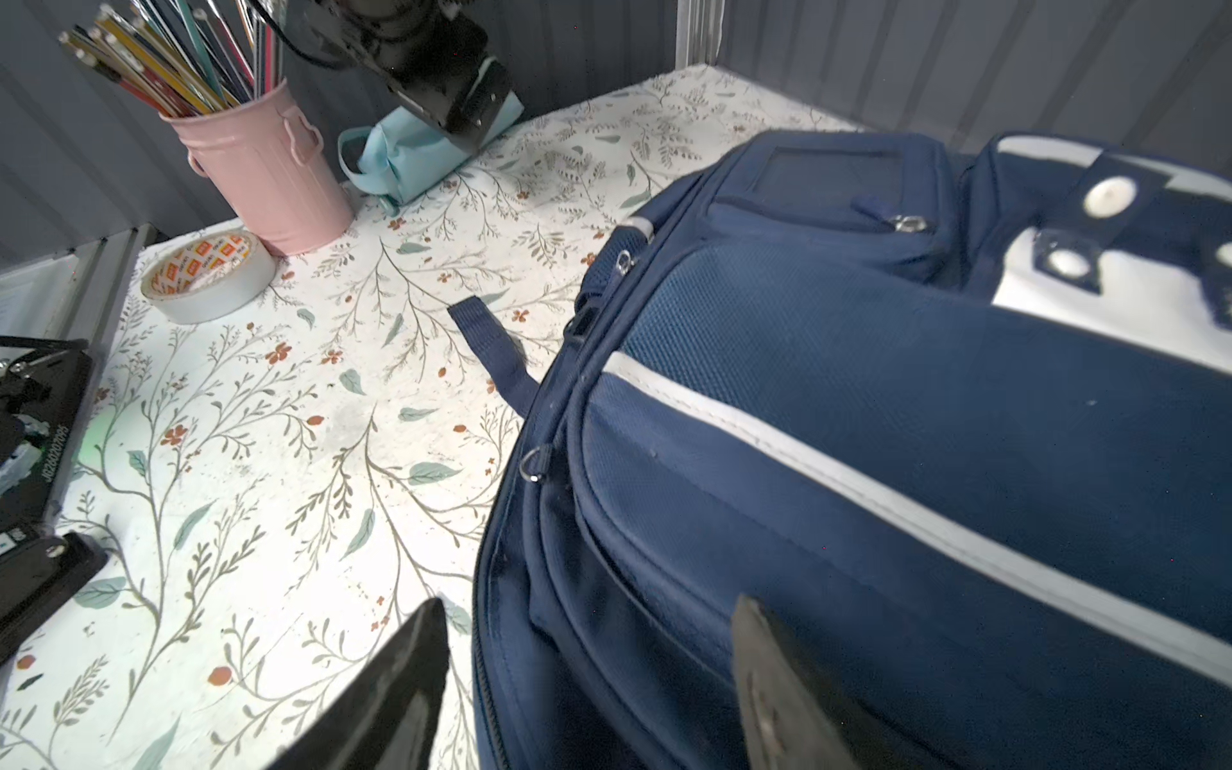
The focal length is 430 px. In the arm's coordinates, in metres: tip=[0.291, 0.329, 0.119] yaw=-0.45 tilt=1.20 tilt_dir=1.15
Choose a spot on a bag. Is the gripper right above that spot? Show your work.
Bag: pixel (867, 434)
Going straight down, the gripper lands at: (611, 698)
Gap right in the picture ≈ 0.094 m
Gap up in the picture ≈ 0.059 m
Picture right, in the arm's axes = (cos(yaw), sin(yaw)) = (cos(-0.45), sin(-0.45)) = (0.900, -0.435)
Picture up, in the arm's axes = (-sin(yaw), cos(yaw)) = (0.435, 0.900)
Move = gap right × picture right + gap up × picture up = 0.094 × (0.900, -0.435) + 0.059 × (0.435, 0.900) = (0.110, 0.012) m
Target = tip + move = (0.291, 0.329) + (0.110, 0.012) = (0.401, 0.341) m
Distance to move = √(0.110² + 0.012²) = 0.111 m
Lined up (within 0.02 m)? 0.111 ≥ 0.02, so no
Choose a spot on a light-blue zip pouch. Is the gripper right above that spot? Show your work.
Light-blue zip pouch: pixel (400, 159)
Going straight down, the gripper lands at: (611, 698)
Gap right in the picture ≈ -0.185 m
Gap up in the picture ≈ 0.394 m
Picture right, in the arm's axes = (cos(yaw), sin(yaw)) = (cos(-0.45), sin(-0.45)) = (0.900, -0.435)
Picture up, in the arm's axes = (-sin(yaw), cos(yaw)) = (0.435, 0.900)
Move = gap right × picture right + gap up × picture up = -0.185 × (0.900, -0.435) + 0.394 × (0.435, 0.900) = (0.005, 0.435) m
Target = tip + move = (0.291, 0.329) + (0.005, 0.435) = (0.296, 0.764) m
Distance to move = √(0.005² + 0.435²) = 0.435 m
Lined up (within 0.02 m)? 0.435 ≥ 0.02, so no
